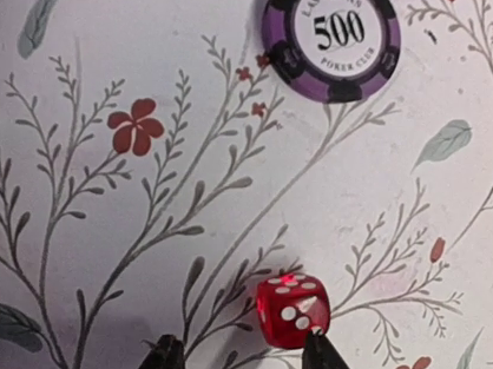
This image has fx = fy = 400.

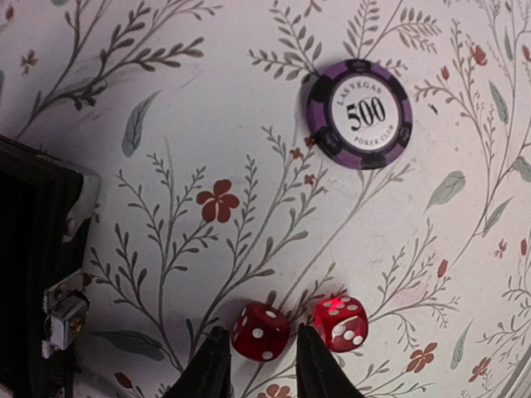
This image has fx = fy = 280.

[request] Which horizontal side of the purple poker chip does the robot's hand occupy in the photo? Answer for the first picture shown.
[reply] left
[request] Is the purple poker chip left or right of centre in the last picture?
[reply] right
